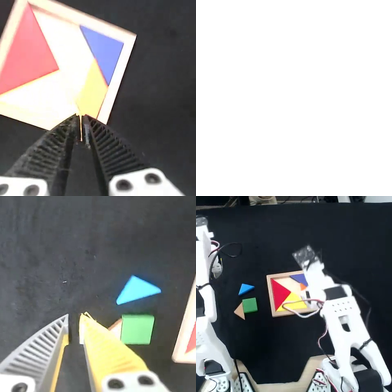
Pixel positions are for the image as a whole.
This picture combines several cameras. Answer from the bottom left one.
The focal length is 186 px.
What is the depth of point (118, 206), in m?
0.168
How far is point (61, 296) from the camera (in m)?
0.201
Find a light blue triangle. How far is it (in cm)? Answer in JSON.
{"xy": [137, 290], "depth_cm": 19.3}
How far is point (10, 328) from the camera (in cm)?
21.7
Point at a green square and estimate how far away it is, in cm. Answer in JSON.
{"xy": [137, 328], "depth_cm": 20.9}
